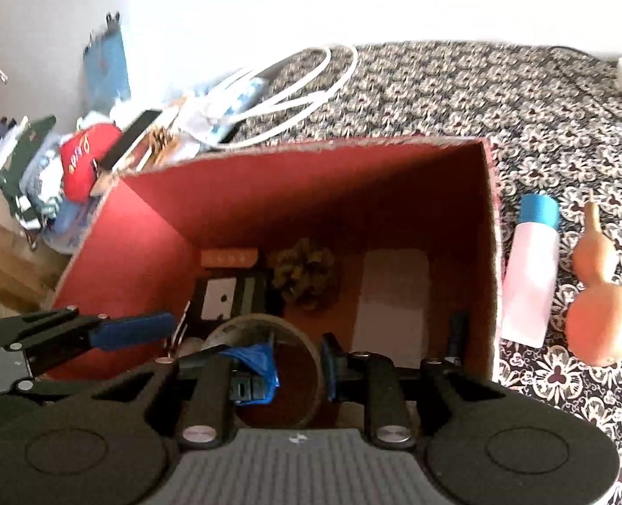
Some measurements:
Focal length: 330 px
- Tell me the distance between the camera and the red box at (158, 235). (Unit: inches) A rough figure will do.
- Approx. 11 in.
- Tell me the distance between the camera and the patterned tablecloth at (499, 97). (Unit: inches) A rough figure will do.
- Approx. 12 in.
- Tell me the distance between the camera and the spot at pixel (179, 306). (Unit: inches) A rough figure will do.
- Approx. 12 in.
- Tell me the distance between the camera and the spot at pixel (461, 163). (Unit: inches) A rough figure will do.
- Approx. 6 in.
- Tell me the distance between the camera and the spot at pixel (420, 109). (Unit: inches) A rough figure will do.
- Approx. 13 in.
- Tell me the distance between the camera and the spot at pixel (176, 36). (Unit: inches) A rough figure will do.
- Approx. 21 in.
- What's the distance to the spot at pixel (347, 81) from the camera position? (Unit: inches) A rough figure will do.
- Approx. 16 in.
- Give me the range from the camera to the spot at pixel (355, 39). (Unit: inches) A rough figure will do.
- Approx. 18 in.
